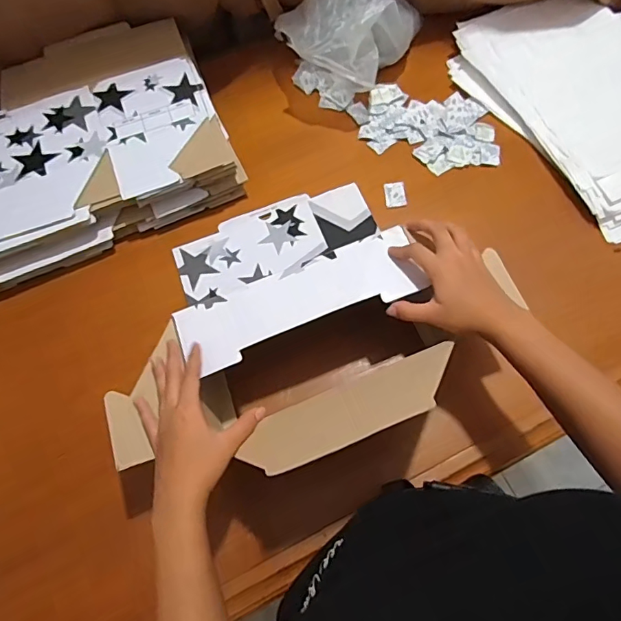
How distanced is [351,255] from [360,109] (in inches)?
13.50

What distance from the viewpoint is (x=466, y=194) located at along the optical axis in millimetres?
710

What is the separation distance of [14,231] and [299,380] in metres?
0.42

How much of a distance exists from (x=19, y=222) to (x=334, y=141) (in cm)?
46.2

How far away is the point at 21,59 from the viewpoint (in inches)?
29.34

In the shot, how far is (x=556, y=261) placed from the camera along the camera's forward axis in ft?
2.15

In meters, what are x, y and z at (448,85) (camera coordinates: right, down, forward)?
(0.225, -0.369, 0.765)

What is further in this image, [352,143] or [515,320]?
[352,143]

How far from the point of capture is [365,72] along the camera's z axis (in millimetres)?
677

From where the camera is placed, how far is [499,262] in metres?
0.53

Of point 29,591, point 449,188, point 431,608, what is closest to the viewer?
point 431,608

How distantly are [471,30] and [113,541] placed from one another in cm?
89.9

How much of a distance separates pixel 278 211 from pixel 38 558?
1.695 feet

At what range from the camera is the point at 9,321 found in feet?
2.17

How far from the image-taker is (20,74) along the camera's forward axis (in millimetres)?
758

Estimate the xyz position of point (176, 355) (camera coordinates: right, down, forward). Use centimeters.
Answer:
(-13.7, 4.4, 50.1)

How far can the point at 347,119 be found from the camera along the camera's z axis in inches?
29.79

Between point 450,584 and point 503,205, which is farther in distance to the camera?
point 503,205

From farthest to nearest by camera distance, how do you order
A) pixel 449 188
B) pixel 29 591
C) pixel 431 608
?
pixel 449 188
pixel 29 591
pixel 431 608

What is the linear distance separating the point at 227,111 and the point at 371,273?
1.456 ft

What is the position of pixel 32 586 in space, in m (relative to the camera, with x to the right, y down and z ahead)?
(-0.307, 0.303, 0.557)

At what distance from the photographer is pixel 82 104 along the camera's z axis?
2.233 feet

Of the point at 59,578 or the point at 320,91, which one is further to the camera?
the point at 320,91
